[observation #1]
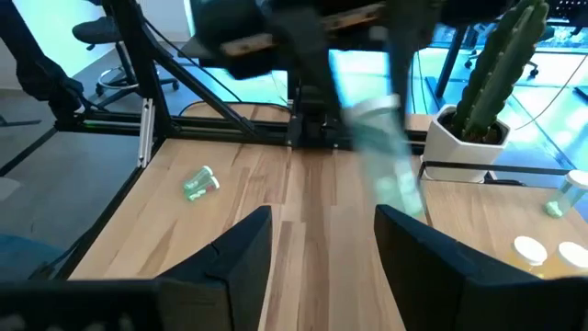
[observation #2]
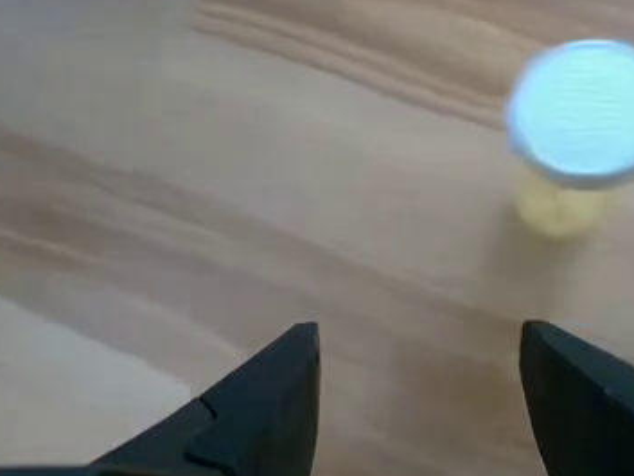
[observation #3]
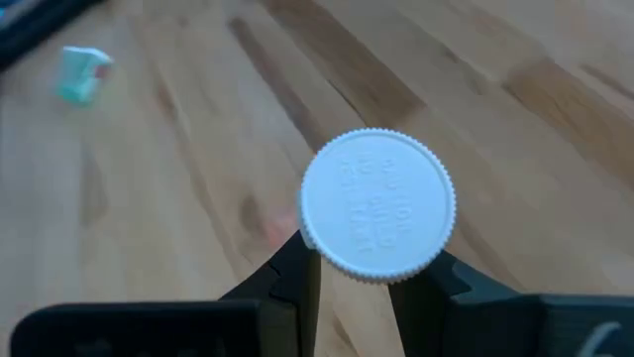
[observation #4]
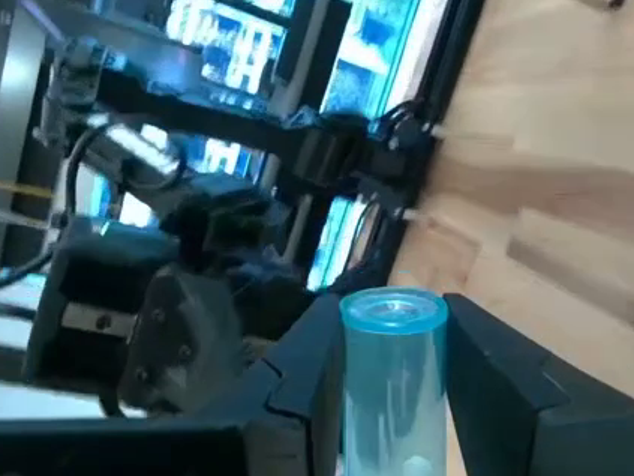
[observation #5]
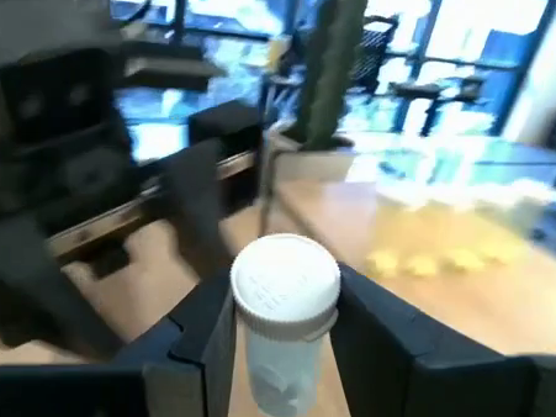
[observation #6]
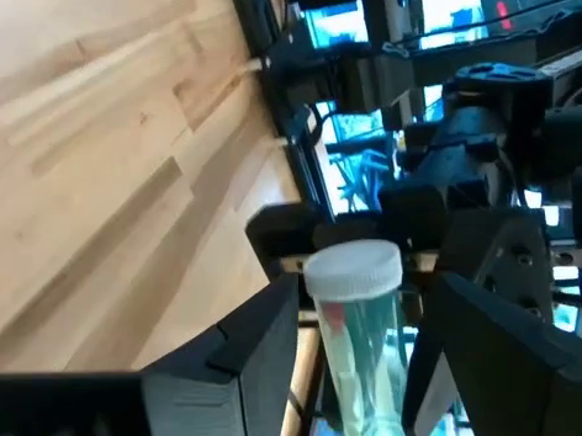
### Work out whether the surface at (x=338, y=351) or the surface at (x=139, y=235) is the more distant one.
the surface at (x=139, y=235)

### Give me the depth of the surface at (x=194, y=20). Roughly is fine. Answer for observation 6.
16 inches

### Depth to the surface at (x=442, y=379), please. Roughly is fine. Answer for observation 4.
4 inches

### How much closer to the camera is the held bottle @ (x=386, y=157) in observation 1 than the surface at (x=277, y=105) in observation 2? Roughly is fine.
1 inch

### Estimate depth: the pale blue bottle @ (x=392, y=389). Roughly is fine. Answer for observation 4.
4 inches

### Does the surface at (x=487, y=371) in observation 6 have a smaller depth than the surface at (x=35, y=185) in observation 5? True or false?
true

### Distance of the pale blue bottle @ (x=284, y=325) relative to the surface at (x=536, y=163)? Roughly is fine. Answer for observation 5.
189 inches

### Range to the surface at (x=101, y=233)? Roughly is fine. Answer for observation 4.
8 inches

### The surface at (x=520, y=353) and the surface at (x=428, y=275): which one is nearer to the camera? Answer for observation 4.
the surface at (x=520, y=353)

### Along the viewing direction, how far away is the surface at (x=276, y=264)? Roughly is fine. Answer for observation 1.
19 inches

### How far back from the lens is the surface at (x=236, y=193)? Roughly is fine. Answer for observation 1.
23 inches

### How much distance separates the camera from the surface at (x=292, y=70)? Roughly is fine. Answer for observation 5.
90 inches

